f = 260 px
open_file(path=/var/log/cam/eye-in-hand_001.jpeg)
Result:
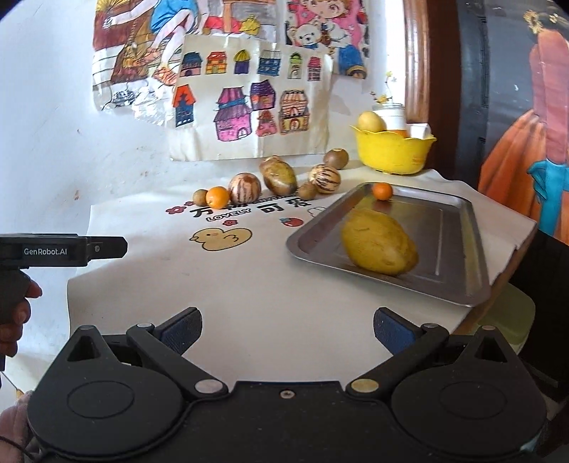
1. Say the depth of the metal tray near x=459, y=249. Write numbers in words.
Twenty-seven centimetres.
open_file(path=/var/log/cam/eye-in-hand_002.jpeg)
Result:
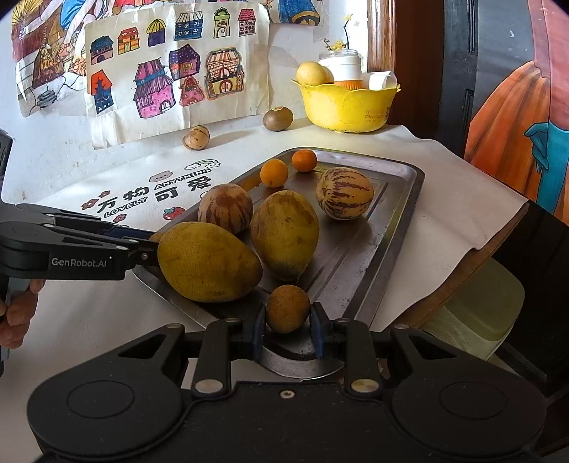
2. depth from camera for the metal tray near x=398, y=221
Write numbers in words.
Twenty-two centimetres.
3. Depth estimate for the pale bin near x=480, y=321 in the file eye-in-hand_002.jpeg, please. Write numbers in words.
Forty-three centimetres.
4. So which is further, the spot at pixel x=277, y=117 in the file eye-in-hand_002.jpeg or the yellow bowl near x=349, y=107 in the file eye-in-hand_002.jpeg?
The spot at pixel x=277, y=117 in the file eye-in-hand_002.jpeg.
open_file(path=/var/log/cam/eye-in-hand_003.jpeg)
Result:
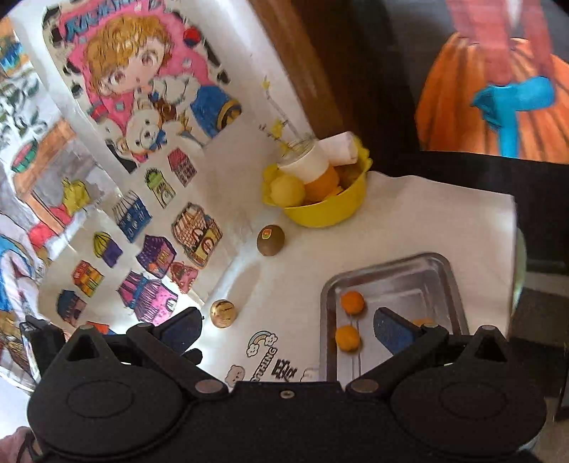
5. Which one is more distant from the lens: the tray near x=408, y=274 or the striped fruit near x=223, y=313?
The striped fruit.
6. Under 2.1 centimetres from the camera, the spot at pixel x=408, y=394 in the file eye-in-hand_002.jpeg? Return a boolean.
False
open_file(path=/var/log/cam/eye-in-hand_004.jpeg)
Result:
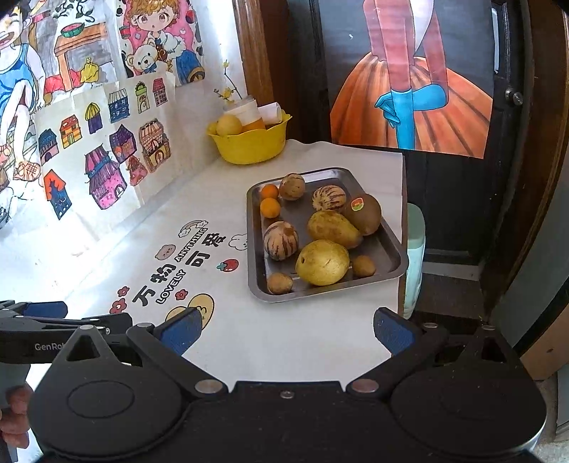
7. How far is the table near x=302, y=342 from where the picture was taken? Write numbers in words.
Twenty-six centimetres.
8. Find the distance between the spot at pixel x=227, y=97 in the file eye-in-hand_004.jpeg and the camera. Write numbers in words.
Fifty-nine centimetres.
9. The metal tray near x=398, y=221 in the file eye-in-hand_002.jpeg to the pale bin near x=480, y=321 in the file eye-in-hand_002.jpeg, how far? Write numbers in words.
Forty centimetres.
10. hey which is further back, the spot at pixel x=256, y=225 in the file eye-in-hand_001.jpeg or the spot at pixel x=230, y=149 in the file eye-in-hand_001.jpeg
The spot at pixel x=230, y=149 in the file eye-in-hand_001.jpeg.
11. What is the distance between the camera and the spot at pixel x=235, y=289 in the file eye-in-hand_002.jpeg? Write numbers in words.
Sixteen centimetres.
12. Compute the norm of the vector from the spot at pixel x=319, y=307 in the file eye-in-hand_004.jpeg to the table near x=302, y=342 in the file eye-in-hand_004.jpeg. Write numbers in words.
Five centimetres.
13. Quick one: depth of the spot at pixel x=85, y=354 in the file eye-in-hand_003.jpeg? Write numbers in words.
Six centimetres.
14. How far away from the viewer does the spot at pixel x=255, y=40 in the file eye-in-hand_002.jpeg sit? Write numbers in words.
Forty-one centimetres.
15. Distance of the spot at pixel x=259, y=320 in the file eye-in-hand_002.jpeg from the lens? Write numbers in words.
Eleven centimetres.
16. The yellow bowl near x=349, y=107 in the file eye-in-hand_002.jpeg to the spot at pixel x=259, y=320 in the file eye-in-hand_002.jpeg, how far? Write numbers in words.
Forty-two centimetres.
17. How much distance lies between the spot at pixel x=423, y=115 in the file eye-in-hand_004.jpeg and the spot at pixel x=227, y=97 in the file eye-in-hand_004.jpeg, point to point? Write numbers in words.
Sixty-three centimetres.
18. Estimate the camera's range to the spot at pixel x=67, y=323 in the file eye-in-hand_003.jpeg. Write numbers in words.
Twenty-seven centimetres.
